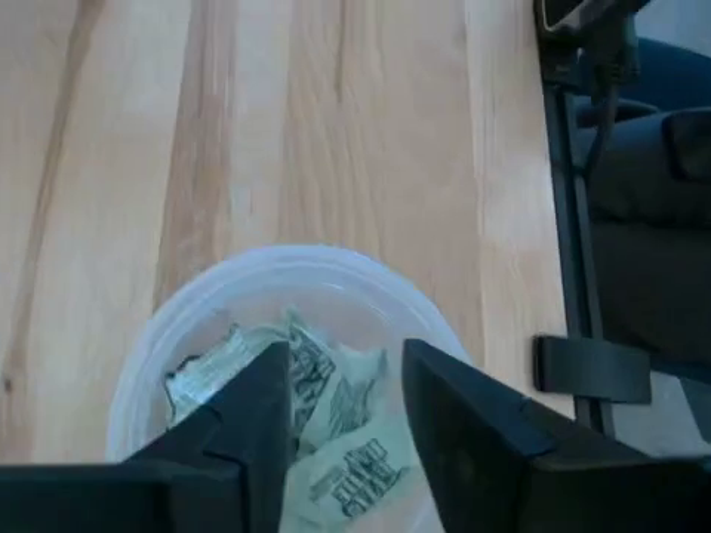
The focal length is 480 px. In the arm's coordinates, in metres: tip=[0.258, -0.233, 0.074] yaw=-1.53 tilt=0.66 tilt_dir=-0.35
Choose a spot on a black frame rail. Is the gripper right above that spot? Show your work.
Black frame rail: at (576, 179)
Spot straight below the gripper: (269, 371)
Offset right in the picture ~ 0.156 m
Offset up in the picture ~ 0.097 m
Picture right, in the arm's axes = (cos(yaw), sin(yaw)) = (cos(-1.53), sin(-1.53)) = (0.041, -0.999)
Picture up, in the arm's axes = (-sin(yaw), cos(yaw)) = (0.999, 0.041)
Move = offset right * picture right + offset up * picture up = 0.156 * (0.041, -0.999) + 0.097 * (0.999, 0.041) = (0.103, -0.152) m
New position = tip + move = (0.258, -0.233) + (0.103, -0.152) = (0.361, -0.385) m
Length of the move = sqrt(0.103**2 + (-0.152)**2) = 0.184 m
Lined up (within 0.02 m)? 0.184 >= 0.02, so no
